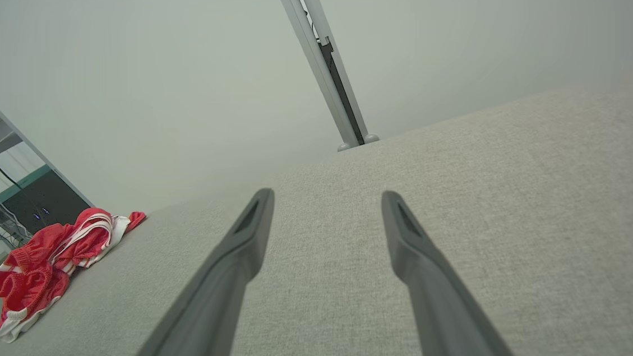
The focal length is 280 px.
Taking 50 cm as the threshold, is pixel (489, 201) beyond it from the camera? no
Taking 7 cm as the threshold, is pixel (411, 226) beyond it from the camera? yes
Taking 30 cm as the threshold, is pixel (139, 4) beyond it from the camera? yes
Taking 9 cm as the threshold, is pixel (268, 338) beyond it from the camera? yes
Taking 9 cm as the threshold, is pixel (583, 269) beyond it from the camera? yes
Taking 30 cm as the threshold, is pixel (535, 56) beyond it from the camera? yes
